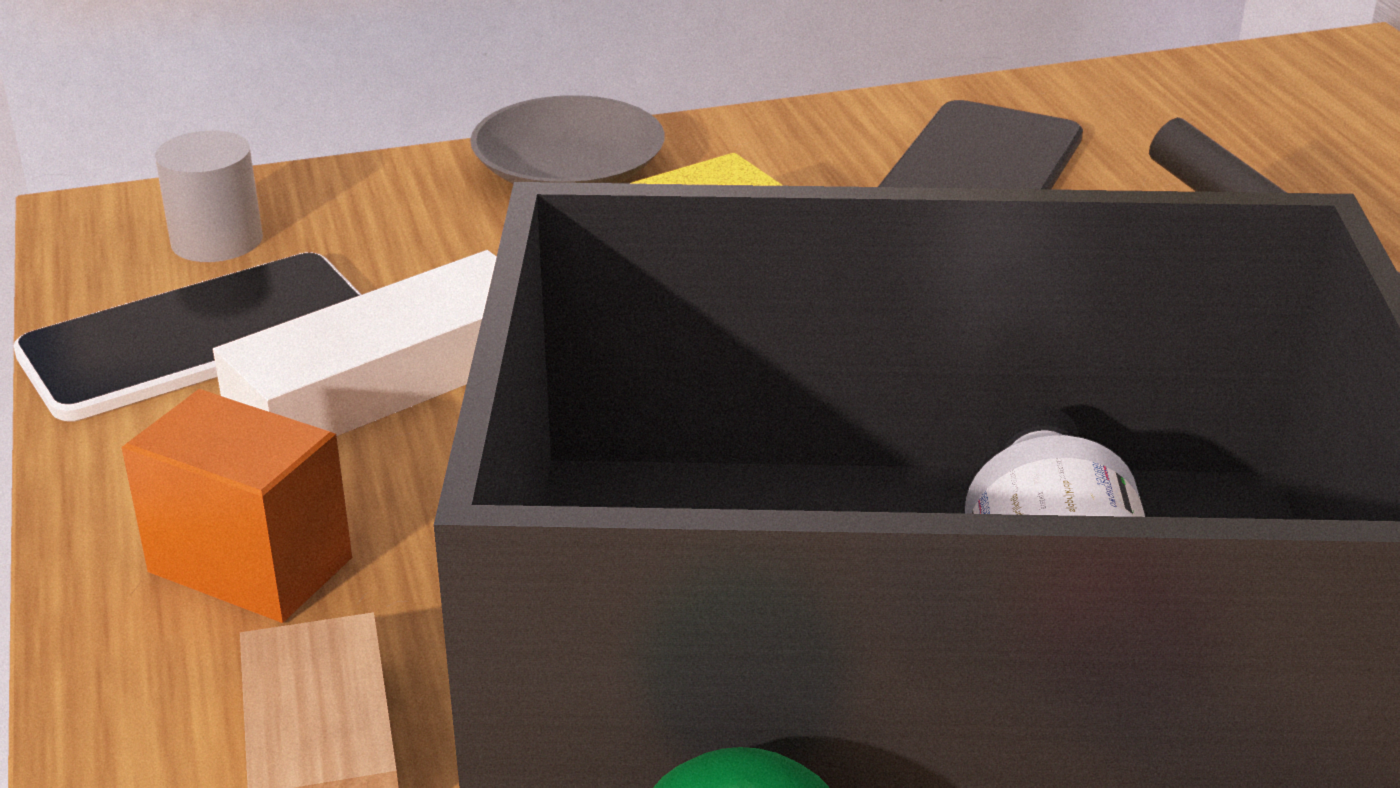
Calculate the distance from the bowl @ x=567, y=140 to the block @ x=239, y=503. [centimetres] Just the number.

38.0

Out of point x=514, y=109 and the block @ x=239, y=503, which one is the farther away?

point x=514, y=109

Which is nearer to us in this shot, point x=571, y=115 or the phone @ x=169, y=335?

phone @ x=169, y=335

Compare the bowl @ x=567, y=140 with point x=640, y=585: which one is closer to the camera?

point x=640, y=585

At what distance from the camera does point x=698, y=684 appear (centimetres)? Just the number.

53.6

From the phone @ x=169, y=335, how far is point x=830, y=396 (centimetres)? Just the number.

29.0

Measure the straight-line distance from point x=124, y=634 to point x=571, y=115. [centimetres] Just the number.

41.2

